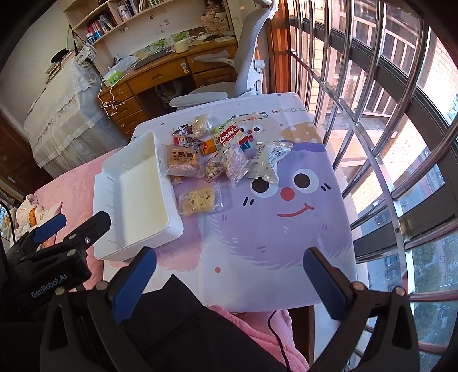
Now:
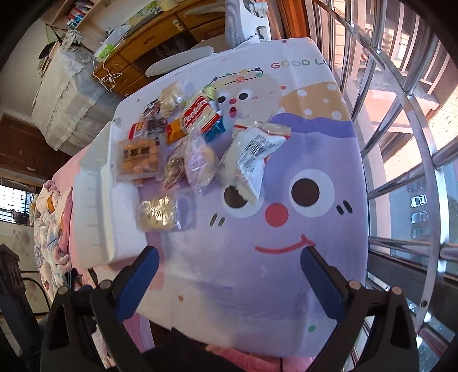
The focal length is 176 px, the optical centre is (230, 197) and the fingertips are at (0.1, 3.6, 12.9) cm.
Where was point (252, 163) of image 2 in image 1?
[274, 161]
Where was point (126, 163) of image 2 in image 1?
[174, 161]
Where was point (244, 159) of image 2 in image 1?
[271, 157]
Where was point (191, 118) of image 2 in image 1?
[226, 137]
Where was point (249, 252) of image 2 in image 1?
[273, 218]
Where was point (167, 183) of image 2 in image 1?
[210, 178]
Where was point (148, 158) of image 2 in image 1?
[191, 161]
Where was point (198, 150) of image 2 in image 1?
[240, 154]
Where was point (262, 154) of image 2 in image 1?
[279, 157]
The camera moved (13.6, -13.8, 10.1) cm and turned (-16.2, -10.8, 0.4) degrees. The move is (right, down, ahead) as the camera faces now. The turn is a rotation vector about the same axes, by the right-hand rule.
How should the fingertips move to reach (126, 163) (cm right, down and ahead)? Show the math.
In image 1: (174, 161)
Lens distortion: too large to triangulate
Estimated depth ≈ 28.4 cm
Right of the camera ≈ -19.4 cm
Down from the camera ≈ -6.3 cm
Offset = (right, down, depth) - fingertips = (-19.4, -6.3, 28.4) - (0.1, 3.6, 12.9) = (-19.5, -9.9, 15.5) cm
Between the fingers? no
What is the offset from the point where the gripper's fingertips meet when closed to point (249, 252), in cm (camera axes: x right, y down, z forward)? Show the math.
In image 1: (273, 218)
Lens distortion: small
Corrected for the turn = (273, 218) rotated by (16.2, 10.8, -0.4) degrees = (311, 167)
Disparity in y = 167 - 252 = -85 px
Pixels from centre = 167 - 197 = -30 px
Depth = (focal length · move down - pixels from centre · move ahead) / disparity = (176 · (-13.8) - (-30) · 10.1) / (-85) = (-2428.8 - (-303)) / (-85) = -2125.8 / (-85) = 25.0 cm
Right of the camera ≈ 2.8 cm
Down from the camera ≈ 8.3 cm
Offset = (right, down, depth) - fingertips = (2.8, 8.3, 25.0) - (0.1, 3.6, 12.9) = (2.7, 4.7, 12.1) cm
Between the fingers? no
